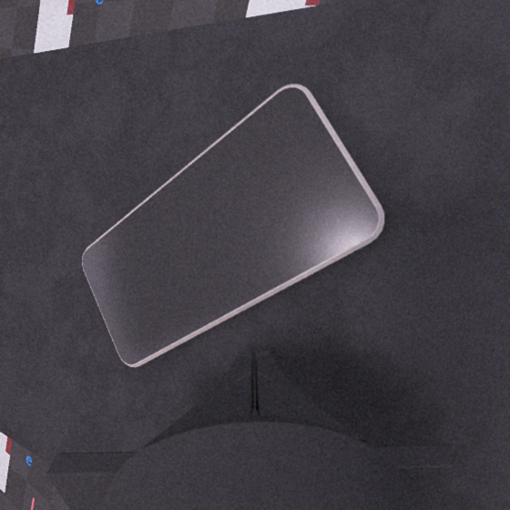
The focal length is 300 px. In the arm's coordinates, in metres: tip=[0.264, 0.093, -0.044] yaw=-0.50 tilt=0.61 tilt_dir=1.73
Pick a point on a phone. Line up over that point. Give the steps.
Phone: at (232, 229)
Spot straight below the gripper: (259, 351)
Error right in the picture: about -0.008 m
Error up in the picture: about 0.057 m
Picture right, in the arm's axes = (cos(yaw), sin(yaw)) = (cos(-0.50), sin(-0.50)) = (0.878, -0.479)
Picture up, in the arm's axes = (-sin(yaw), cos(yaw)) = (0.479, 0.878)
Move = error right * picture right + error up * picture up = -0.008 * (0.878, -0.479) + 0.057 * (0.479, 0.878) = (0.020, 0.054) m
New position = tip + move = (0.264, 0.093) + (0.020, 0.054) = (0.284, 0.147) m
Distance to move = sqrt(0.020^2 + 0.054^2) = 0.058 m
Already lined up (within 0.02 m)? 0.058 >= 0.02, so no
